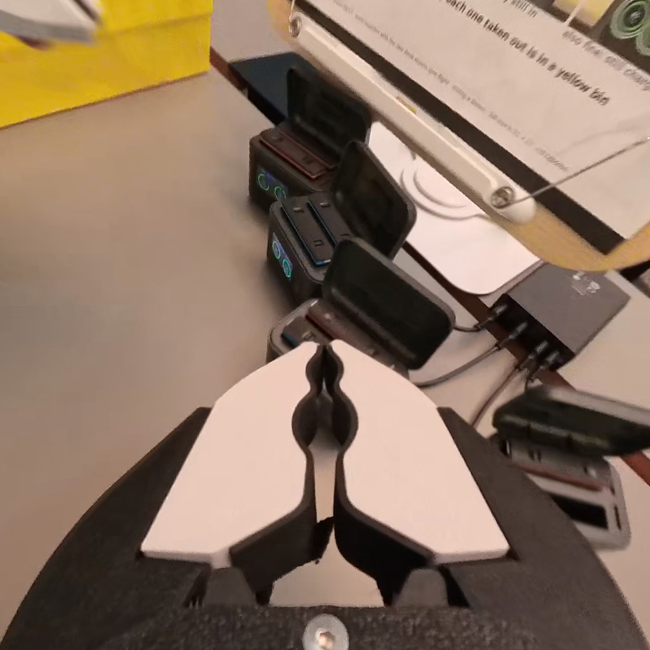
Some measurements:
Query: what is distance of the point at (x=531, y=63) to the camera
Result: 22.2 cm
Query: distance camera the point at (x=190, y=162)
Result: 36.0 cm
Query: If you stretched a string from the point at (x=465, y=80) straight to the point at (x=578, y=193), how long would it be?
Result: 9.3 cm
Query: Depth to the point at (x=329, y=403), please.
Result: 19.9 cm
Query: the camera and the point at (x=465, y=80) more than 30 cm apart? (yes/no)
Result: no
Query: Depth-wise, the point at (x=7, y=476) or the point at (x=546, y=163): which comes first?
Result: the point at (x=7, y=476)
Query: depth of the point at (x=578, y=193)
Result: 21.2 cm
